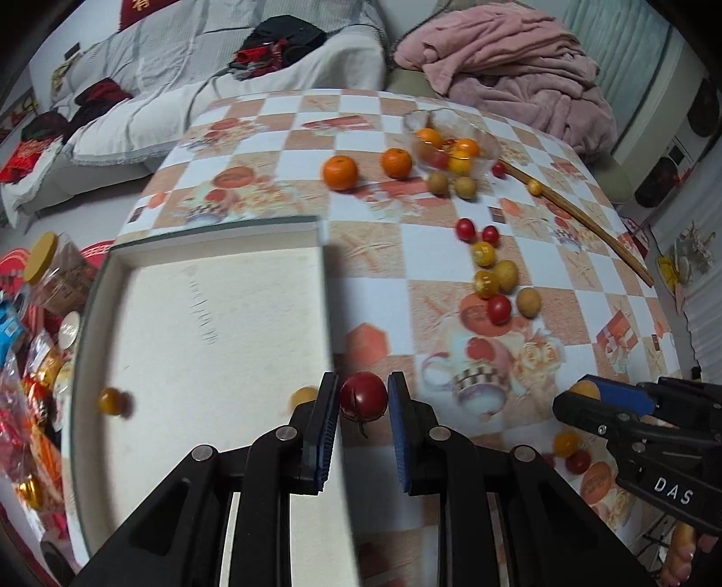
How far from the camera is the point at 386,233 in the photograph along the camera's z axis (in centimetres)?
24.9

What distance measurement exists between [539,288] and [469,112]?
38.8 cm

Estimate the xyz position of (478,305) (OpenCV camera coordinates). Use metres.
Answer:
(0.098, -0.003, 0.223)

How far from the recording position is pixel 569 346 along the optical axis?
0.701ft

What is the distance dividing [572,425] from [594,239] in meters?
0.33

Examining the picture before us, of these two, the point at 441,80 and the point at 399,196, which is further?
the point at 441,80

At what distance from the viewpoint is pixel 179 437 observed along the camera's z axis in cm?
14.7

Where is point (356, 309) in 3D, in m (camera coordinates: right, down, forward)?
(-0.006, 0.001, 0.211)

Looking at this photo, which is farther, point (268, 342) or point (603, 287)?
point (603, 287)

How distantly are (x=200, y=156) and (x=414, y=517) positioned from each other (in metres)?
0.46

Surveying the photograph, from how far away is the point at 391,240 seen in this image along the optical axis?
246 mm

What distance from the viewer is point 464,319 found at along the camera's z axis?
21.6 cm

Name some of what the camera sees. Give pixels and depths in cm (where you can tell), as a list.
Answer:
- red tomato (363,398): 11.1 cm
- shallow white tray (203,316): 19.1 cm
- long wooden stick (591,224): 29.6 cm
- glass bowl (451,140)

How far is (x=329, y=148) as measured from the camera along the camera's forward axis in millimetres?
310

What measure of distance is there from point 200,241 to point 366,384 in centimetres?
18.9

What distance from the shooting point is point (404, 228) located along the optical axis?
0.835 ft

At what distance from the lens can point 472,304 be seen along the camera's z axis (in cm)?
22.3
